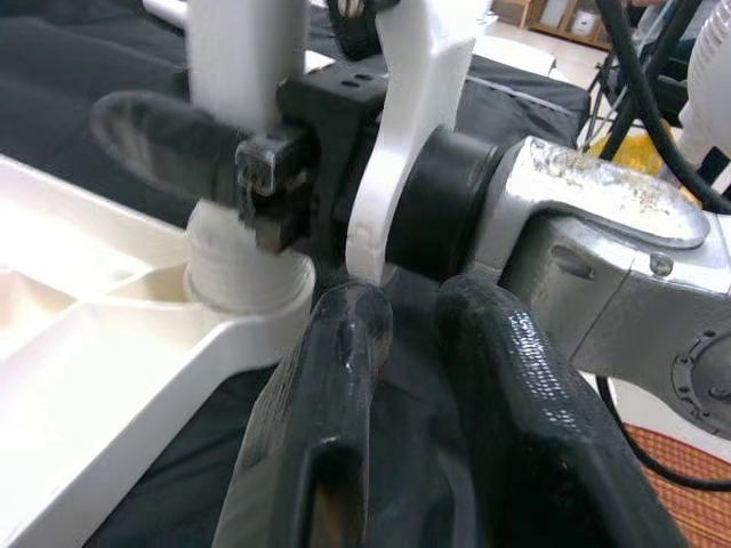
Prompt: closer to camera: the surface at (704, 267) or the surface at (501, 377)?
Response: The surface at (501, 377).

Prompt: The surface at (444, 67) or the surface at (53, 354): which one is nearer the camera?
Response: The surface at (444, 67).

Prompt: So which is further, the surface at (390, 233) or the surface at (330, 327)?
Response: The surface at (390, 233).

